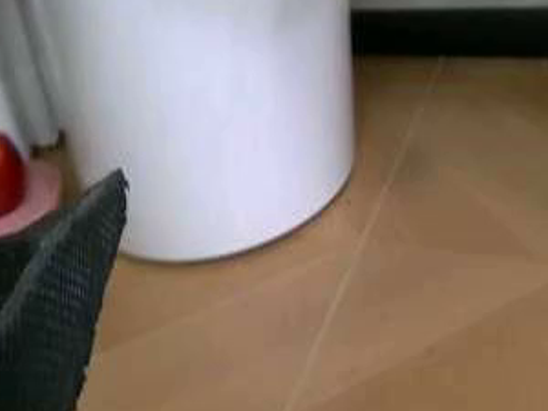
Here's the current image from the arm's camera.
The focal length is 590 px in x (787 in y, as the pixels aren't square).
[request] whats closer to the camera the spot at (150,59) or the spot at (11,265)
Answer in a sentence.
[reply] The spot at (150,59) and the spot at (11,265) differ in depth, and the closer of them is the spot at (11,265).
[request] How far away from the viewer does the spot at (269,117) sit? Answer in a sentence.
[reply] In camera coordinates, the spot at (269,117) has a depth of 58.5 cm.
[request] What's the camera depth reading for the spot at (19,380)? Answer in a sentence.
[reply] The range from the camera to the spot at (19,380) is 8.5 cm.
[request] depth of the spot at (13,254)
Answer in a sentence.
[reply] The range from the camera to the spot at (13,254) is 9.3 cm.
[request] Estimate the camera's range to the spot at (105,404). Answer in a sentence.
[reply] The camera's distance to the spot at (105,404) comes out to 50.8 cm.
